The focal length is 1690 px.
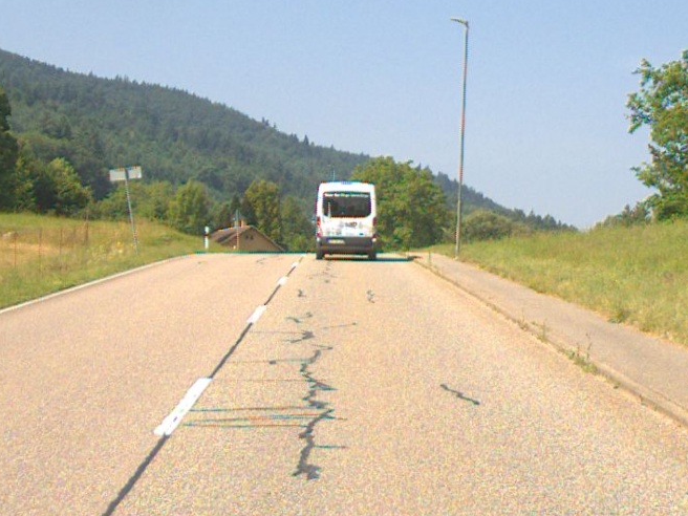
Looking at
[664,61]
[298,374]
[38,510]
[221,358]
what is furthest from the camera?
[664,61]

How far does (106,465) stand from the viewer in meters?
10.7

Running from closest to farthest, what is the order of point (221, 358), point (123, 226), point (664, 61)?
point (221, 358)
point (664, 61)
point (123, 226)

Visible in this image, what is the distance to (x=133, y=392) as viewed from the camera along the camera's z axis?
15.0 meters

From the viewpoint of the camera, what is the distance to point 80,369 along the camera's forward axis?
1714 centimetres

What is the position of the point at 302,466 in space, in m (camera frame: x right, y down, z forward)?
(-0.26, 1.26, 10.79)

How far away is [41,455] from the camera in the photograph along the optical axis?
11131mm

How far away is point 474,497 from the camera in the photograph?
30.9 feet

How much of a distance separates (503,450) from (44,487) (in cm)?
318

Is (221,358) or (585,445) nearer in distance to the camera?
(585,445)

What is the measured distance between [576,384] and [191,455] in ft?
18.0

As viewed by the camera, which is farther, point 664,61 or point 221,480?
point 664,61

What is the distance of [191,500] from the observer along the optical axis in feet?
30.6

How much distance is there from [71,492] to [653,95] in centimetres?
4609

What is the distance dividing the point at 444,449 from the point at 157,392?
4293 mm

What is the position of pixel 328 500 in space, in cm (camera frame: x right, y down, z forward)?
(-8, 128, 943)

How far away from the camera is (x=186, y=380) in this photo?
16047 millimetres

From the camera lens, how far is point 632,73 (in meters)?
53.7

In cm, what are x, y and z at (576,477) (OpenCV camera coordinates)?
(139, 125, 1012)

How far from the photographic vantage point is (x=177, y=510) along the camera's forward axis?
9.04 meters

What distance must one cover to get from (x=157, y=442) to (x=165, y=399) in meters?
2.83

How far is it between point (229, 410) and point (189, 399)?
910mm
